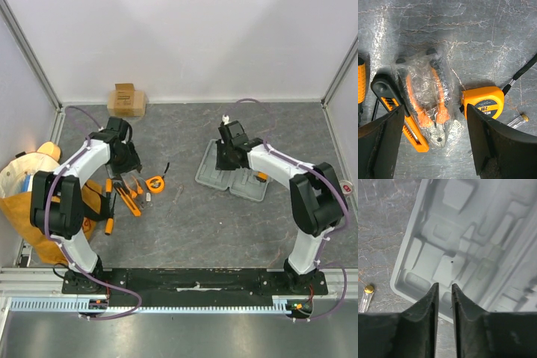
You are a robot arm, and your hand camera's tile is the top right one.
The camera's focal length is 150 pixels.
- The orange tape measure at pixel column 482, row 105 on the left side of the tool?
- no
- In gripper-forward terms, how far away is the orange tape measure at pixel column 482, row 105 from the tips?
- The orange tape measure at pixel column 482, row 105 is 3.3 cm ahead.
